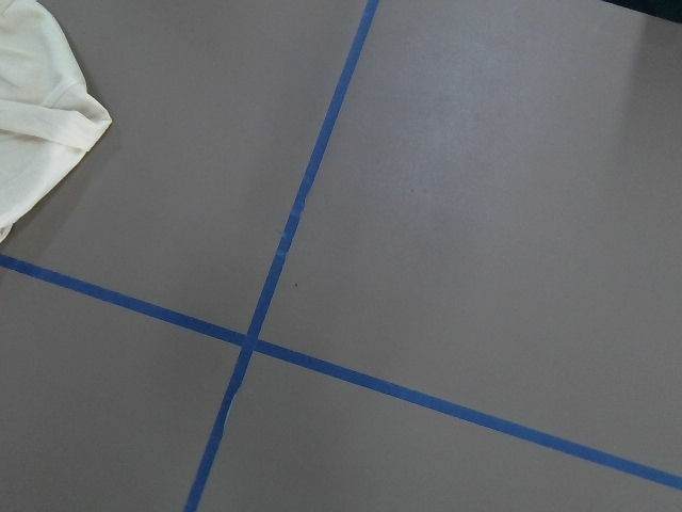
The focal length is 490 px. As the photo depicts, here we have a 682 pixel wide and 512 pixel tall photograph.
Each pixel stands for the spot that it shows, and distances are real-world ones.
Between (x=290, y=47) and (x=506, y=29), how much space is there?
0.201m

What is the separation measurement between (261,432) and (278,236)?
0.160m

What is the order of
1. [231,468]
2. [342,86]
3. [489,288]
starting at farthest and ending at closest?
[342,86], [489,288], [231,468]

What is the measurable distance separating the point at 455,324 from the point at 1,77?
0.459 metres

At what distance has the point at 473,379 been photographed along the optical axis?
40.3 centimetres

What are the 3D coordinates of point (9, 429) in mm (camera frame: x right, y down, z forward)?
(-266, 140, 392)

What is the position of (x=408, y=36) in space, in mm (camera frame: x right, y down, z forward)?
(61, -200, 454)

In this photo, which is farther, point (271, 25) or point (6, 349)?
point (271, 25)

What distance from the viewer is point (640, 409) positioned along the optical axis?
400 mm

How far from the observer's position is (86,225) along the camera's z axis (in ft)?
1.382

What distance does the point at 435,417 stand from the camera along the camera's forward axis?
0.397 meters

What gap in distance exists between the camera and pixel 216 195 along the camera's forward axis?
0.426m

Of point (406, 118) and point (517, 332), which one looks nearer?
point (517, 332)

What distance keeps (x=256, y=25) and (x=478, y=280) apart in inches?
12.05

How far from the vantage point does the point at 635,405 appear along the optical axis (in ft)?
1.314

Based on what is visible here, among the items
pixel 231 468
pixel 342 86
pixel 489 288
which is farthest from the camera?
pixel 342 86

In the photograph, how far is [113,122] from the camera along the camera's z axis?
17.25 inches

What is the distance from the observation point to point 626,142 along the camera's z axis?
1.439 ft

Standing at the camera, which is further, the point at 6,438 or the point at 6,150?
the point at 6,150

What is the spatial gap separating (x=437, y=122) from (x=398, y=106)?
0.125 feet

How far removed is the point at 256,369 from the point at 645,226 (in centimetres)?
35.3

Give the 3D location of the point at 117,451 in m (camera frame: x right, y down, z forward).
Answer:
(-0.178, 0.156, 0.390)

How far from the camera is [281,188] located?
0.428m
